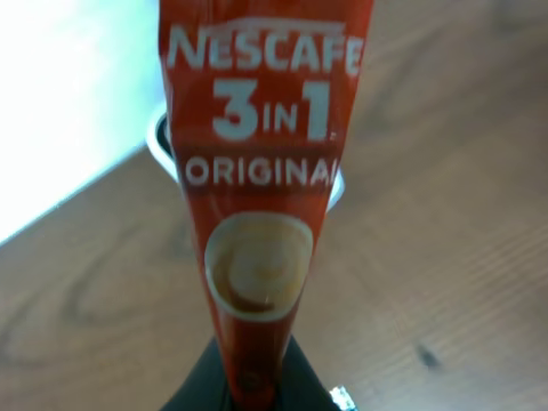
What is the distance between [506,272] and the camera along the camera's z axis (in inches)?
10.66

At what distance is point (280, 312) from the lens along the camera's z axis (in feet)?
0.202

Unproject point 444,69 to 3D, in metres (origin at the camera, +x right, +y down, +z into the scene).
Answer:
(0.139, -0.112, 0.313)

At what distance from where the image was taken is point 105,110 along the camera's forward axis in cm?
27.9

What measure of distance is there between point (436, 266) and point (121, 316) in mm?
258

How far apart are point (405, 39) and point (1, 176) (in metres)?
0.354

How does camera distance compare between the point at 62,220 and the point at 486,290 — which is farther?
the point at 62,220

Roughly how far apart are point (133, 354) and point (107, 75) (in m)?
0.223

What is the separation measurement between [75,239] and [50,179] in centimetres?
6.1

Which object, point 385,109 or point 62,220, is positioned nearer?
point 385,109

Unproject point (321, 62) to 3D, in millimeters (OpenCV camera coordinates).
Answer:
(7, -20, 53)

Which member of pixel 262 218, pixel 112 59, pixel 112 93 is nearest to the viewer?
pixel 262 218

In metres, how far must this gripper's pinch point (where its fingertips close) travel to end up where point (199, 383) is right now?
0.034

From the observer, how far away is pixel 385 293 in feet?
0.922

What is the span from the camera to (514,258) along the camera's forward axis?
0.892 ft

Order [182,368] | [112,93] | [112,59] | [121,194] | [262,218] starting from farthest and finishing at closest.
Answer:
[121,194] > [182,368] > [112,93] > [112,59] > [262,218]

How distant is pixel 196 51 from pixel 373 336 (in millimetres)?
265

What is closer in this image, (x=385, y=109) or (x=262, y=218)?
(x=262, y=218)

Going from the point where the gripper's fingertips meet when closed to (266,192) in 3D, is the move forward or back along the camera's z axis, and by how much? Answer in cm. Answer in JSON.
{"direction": "back", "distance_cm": 3.8}

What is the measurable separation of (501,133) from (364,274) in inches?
5.92

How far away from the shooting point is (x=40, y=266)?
0.338m

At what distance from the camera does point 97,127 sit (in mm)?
290

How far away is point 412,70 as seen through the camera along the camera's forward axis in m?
0.318

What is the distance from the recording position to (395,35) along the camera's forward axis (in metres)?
0.328

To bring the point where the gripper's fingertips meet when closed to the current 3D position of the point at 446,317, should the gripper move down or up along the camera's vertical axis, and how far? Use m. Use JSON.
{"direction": "down", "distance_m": 0.046}

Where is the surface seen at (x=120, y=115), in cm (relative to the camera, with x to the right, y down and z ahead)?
(-12.6, -7.3, 29.4)

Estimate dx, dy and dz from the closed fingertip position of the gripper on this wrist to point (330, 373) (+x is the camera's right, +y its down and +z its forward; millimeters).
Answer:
(49, 90, 180)
